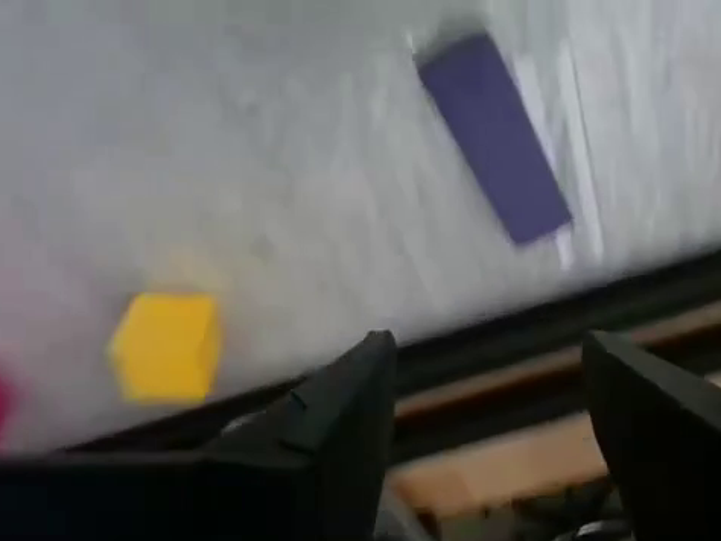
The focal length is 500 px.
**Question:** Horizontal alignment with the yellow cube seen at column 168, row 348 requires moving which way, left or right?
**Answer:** Easy: left.

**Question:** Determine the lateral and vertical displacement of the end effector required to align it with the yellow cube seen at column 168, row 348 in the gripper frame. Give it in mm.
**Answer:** To line the gripper up with the yellow cube seen at column 168, row 348 in its own frame, it should move 109 mm to the left and 34 mm down.

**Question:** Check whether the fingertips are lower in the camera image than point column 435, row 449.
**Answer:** No.

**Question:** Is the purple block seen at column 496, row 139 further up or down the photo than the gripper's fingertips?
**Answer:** In the photo, the purple block seen at column 496, row 139 appears further up.

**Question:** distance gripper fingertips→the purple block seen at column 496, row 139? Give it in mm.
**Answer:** Close to 89 mm.

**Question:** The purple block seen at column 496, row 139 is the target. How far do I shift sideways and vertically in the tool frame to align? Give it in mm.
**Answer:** Move the gripper 11 mm to the right and 39 mm up.

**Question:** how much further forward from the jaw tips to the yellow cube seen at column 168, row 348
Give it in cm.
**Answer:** Approximately 6.5 cm.

